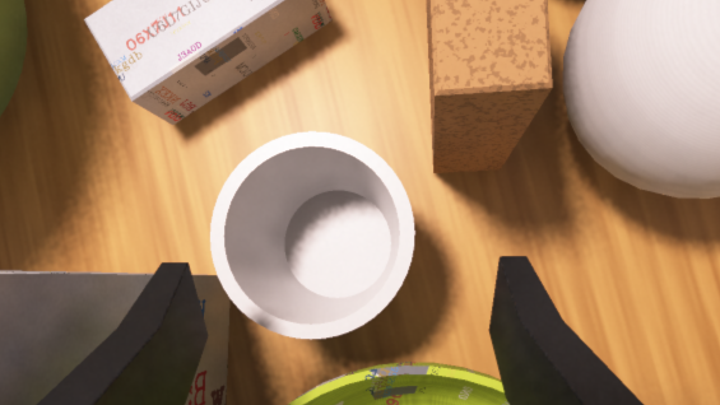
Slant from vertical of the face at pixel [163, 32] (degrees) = 90
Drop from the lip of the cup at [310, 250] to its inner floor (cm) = 3.9
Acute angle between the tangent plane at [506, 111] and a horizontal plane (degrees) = 90
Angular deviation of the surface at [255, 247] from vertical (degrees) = 7
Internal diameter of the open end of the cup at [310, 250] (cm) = 4.5
